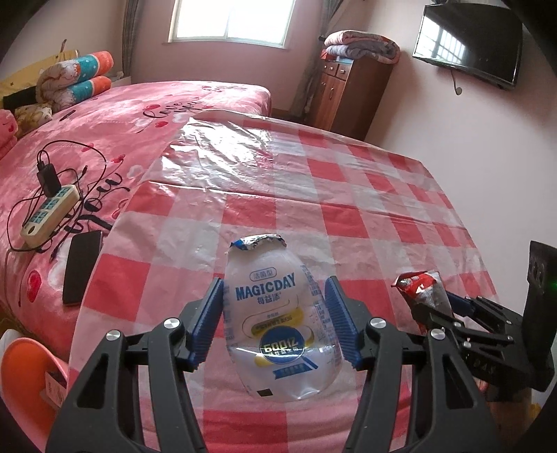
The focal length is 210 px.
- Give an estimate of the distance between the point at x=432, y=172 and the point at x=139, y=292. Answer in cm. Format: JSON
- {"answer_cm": 115}
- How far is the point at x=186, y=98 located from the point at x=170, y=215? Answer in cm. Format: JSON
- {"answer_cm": 95}
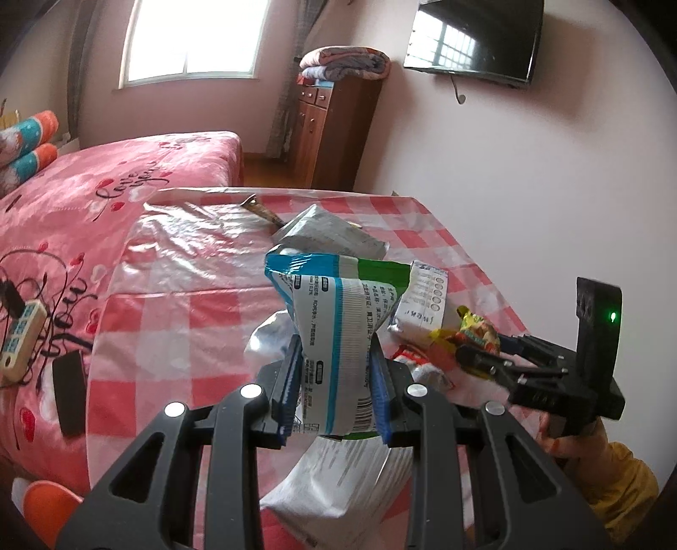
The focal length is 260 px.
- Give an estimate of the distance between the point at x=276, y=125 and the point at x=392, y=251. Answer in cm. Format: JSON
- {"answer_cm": 237}
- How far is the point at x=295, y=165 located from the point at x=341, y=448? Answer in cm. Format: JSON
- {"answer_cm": 214}
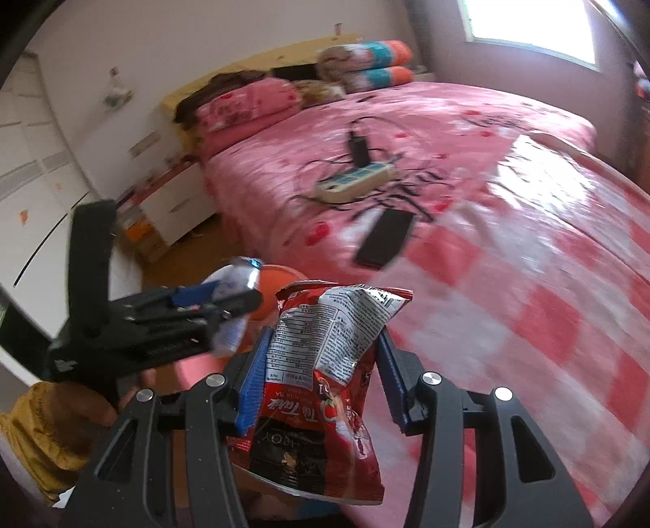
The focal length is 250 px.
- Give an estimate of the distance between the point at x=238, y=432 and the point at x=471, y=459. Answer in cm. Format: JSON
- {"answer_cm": 14}
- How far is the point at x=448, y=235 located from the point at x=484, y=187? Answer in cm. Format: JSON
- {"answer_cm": 10}
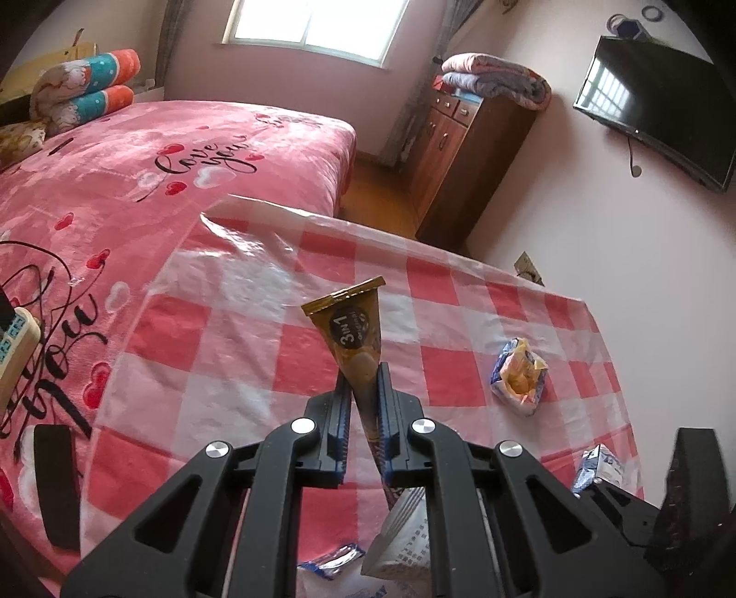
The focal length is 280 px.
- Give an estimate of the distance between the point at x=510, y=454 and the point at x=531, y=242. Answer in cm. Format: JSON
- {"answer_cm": 123}
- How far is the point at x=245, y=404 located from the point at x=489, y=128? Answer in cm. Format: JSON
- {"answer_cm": 147}
